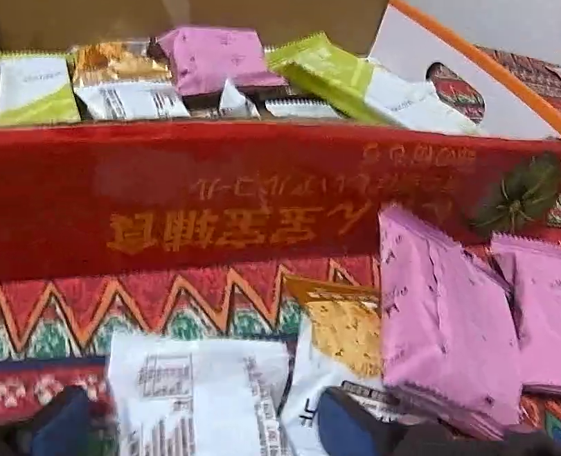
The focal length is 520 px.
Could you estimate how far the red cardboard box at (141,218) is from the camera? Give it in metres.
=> 0.181m
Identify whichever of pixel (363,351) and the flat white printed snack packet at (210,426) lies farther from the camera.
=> pixel (363,351)
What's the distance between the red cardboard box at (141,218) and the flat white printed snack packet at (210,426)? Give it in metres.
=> 0.080m
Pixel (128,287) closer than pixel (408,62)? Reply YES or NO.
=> YES
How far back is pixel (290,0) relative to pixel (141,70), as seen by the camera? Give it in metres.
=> 0.076m
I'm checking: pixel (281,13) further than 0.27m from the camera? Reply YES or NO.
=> YES
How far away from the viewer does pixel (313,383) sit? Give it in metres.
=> 0.163m
